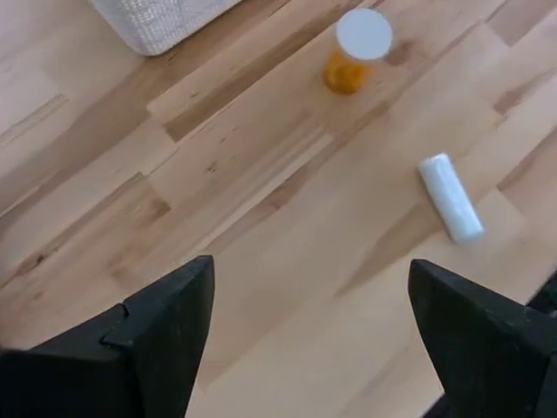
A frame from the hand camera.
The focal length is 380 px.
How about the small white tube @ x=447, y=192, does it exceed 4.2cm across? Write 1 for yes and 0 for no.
0
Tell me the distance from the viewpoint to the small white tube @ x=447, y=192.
about 32.9cm
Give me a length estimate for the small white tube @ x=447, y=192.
about 8.0cm
